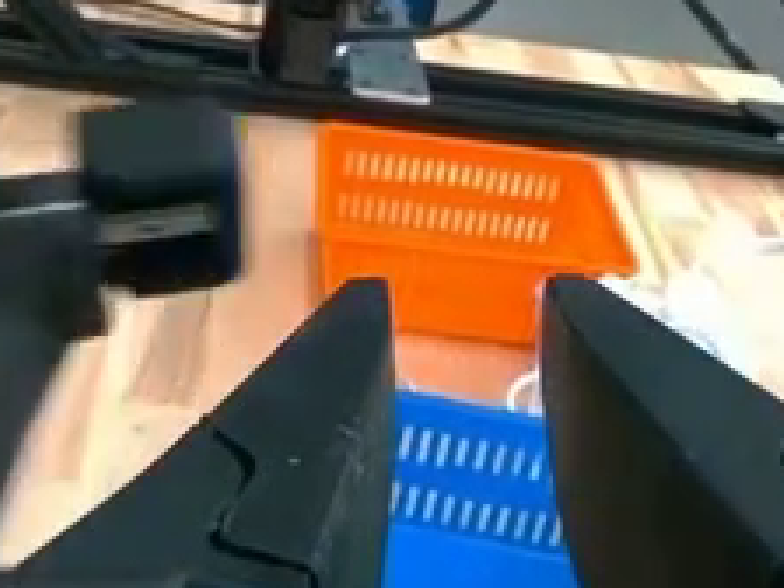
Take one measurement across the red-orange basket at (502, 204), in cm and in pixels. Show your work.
Actual span ~ 16.6 cm
Edge pixels: (315, 219), (631, 260)
Span in the image = sqrt((631 - 315)**2 + (260 - 219)**2) = 319 px
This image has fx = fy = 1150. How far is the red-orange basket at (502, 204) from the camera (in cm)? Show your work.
Depth = focal length * actual span / span in the image = 1150 * 16.6 / 319 = 59.8 cm
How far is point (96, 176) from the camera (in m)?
0.254
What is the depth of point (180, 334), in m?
0.519
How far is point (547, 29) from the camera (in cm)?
319.5
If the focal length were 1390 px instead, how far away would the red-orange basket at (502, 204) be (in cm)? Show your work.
Depth = focal length * actual span / span in the image = 1390 * 16.6 / 319 = 72.3 cm
